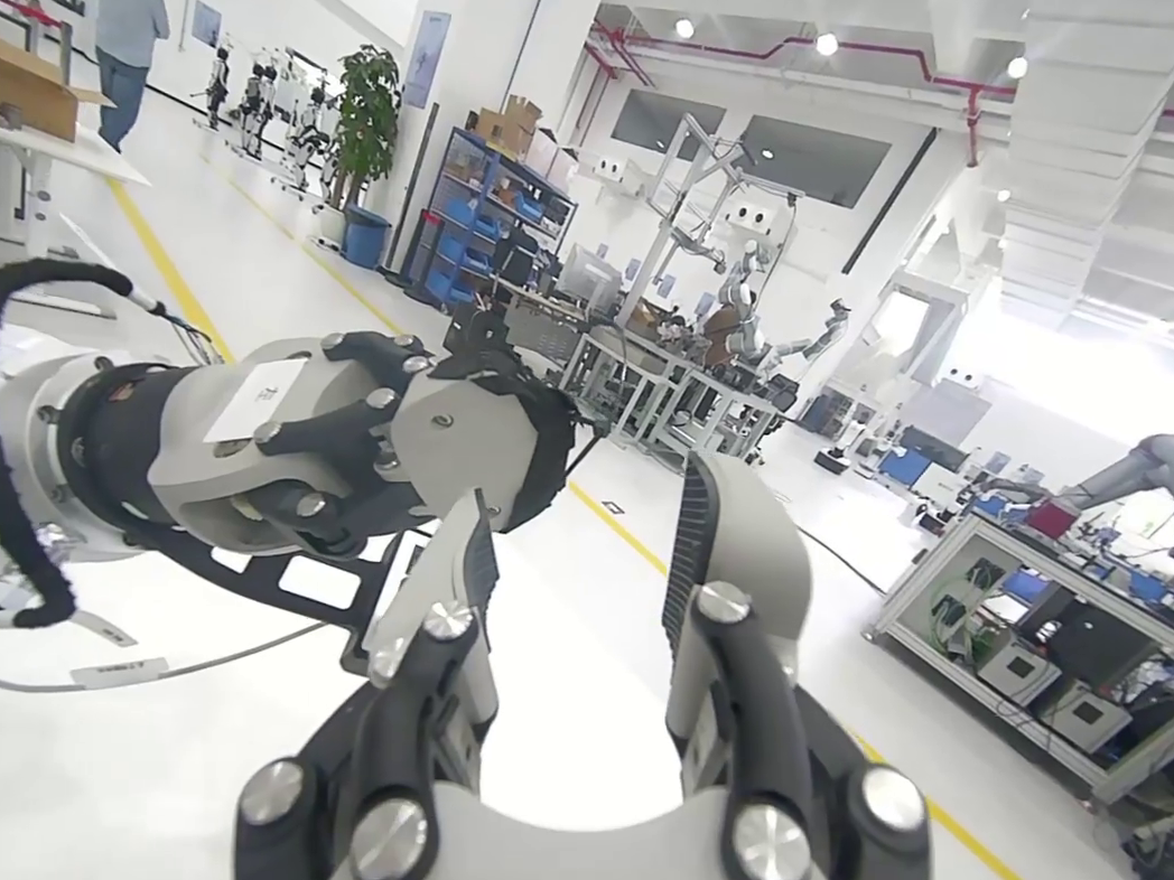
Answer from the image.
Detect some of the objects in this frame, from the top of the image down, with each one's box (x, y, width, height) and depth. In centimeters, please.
1. green potted plant: [329, 44, 71, 165]; 475.3 cm
2. humanoid robot: [204, 46, 26, 84]; 588.9 cm
3. cardboard box: [476, 95, 65, 66]; 461.4 cm
4. blue metal shelf: [408, 128, 167, 178]; 486.2 cm
5. blue trash bin: [343, 205, 47, 65]; 502.8 cm
6. metal frame workbench: [560, 326, 222, 134]; 415.1 cm
7. black monitor: [898, 427, 70, 45]; 599.0 cm
8. white control box: [977, 635, 84, 70]; 260.5 cm
9. white control box: [1042, 684, 88, 69]; 243.2 cm

